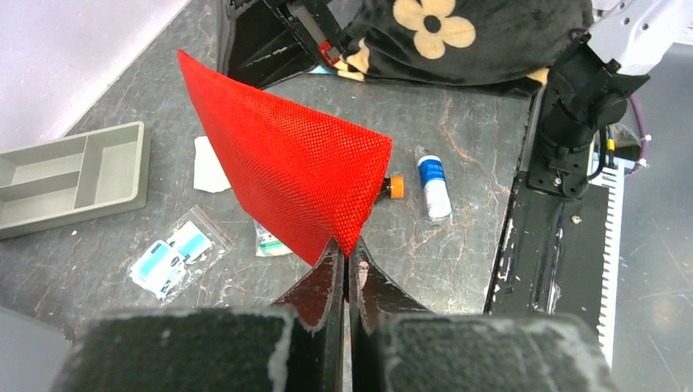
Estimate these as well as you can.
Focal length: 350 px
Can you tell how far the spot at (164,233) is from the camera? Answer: 19.0 inches.
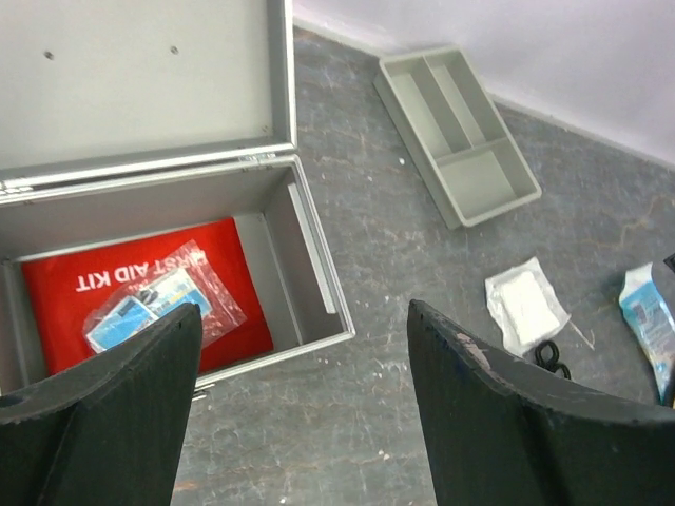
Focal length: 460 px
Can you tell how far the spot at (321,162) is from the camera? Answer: 20.9 inches.
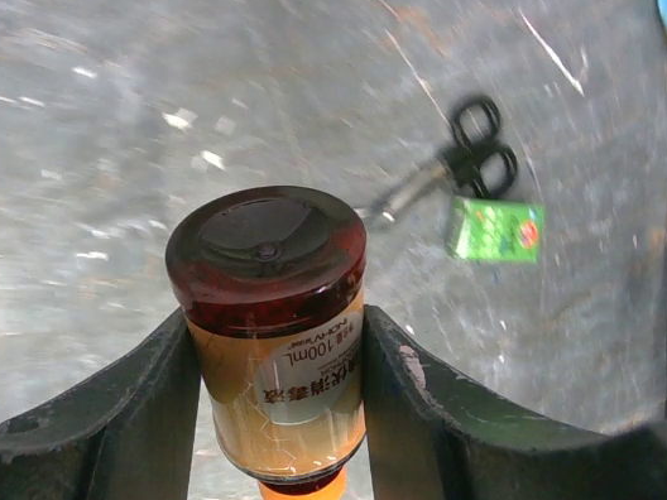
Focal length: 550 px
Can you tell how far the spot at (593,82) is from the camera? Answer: 14.2 inches.
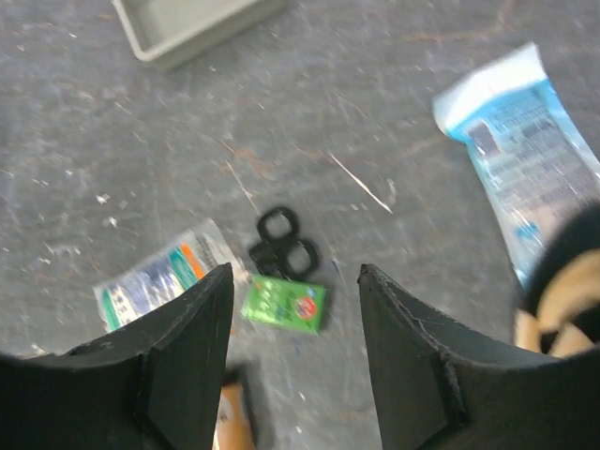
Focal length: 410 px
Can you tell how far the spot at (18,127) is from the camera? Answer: 15.7 inches.
